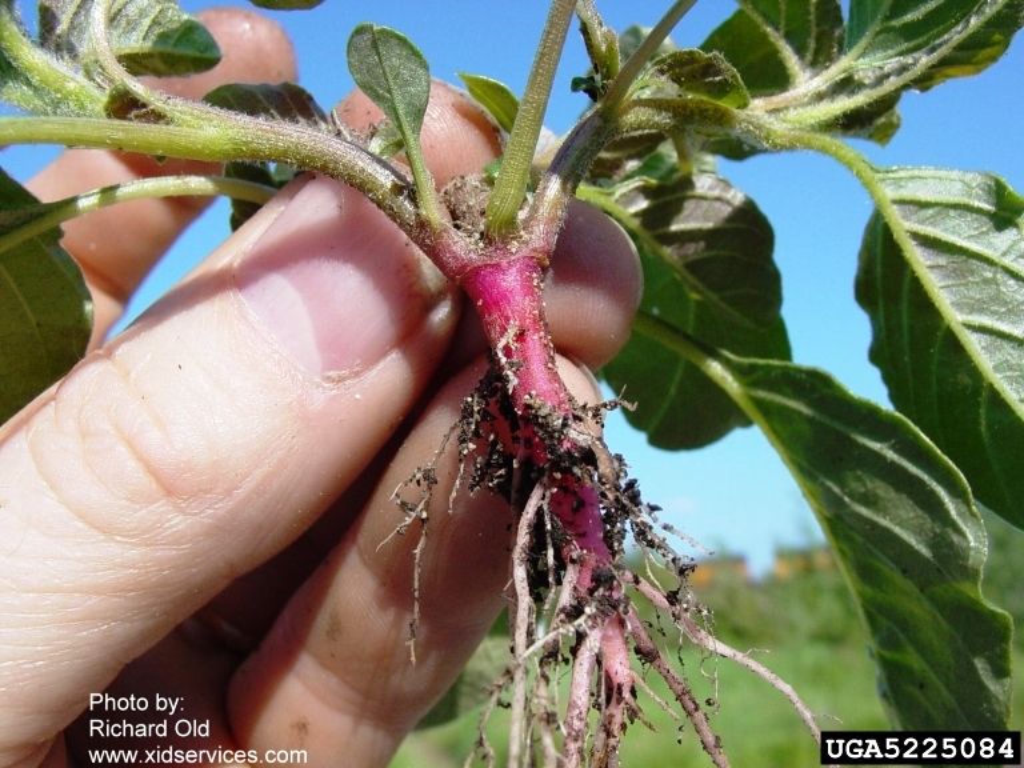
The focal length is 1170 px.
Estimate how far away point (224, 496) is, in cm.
10.1
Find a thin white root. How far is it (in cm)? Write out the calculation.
Pixel: (731, 655)
Edge pixels: (635, 582), (820, 730)
Size in the image = sqrt((820 - 635)^2 + (730 - 582)^2) = 237 px
Actual size ≈ 1.9 cm
Depth = focal length * actual size / size in the image = 1170 * 1.9 / 237 = 9.4 cm
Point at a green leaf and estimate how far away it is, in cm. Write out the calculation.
Pixel: (886, 538)
Edge pixels: (642, 314), (1006, 726)
Size in the image = sqrt((1006 - 642)^2 + (726 - 314)^2) = 550 px
Actual size ≈ 5.0 cm
Depth = focal length * actual size / size in the image = 1170 * 5.0 / 550 = 10.6 cm
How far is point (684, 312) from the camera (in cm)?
13.3
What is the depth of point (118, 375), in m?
0.099
